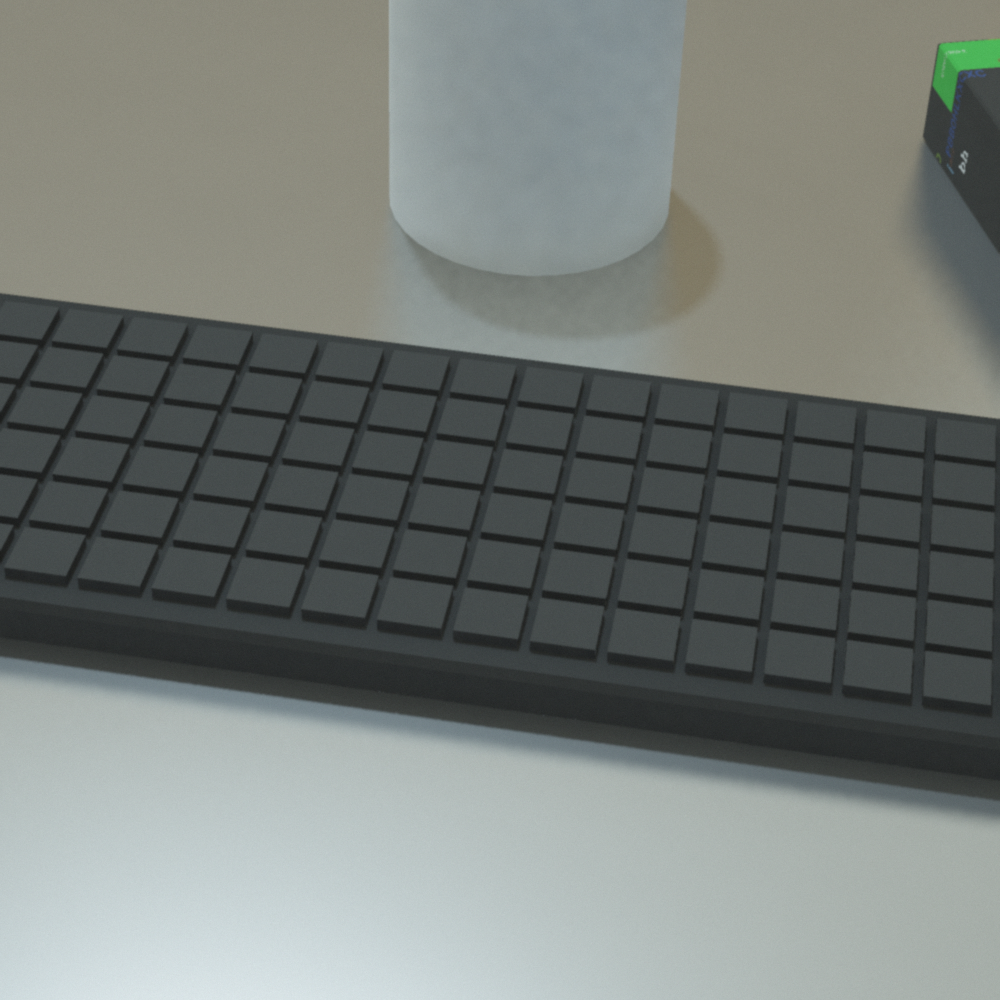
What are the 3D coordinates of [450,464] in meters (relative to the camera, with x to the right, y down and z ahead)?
(-0.013, -0.009, 0.622)

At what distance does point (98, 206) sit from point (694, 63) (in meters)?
0.221

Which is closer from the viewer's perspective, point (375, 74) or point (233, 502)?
point (233, 502)

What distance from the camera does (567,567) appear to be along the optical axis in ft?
1.938

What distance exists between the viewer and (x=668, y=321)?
0.705 meters

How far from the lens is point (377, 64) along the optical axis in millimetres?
821

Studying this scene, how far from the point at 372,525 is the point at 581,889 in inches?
4.69

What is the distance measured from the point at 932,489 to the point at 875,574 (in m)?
0.043

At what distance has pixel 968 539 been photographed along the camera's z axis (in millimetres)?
604

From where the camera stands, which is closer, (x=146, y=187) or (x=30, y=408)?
(x=30, y=408)

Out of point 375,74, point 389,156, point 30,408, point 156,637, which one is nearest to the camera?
point 156,637

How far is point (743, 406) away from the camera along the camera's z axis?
25.39 inches

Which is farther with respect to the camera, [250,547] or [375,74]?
[375,74]

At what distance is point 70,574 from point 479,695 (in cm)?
10.8

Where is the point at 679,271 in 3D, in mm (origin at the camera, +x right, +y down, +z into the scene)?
(56, -71, 726)

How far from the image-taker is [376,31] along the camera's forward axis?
83.9 cm

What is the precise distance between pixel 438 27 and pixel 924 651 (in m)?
0.237

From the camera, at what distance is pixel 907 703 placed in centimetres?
56.1

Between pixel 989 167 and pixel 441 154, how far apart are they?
0.175m

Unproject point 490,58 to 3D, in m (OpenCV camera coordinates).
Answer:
(-0.003, -0.127, 0.677)

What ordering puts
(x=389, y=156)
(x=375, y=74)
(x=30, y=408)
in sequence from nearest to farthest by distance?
(x=30, y=408) → (x=389, y=156) → (x=375, y=74)

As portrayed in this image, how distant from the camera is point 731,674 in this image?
56.5 centimetres

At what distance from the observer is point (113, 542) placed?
0.593 m
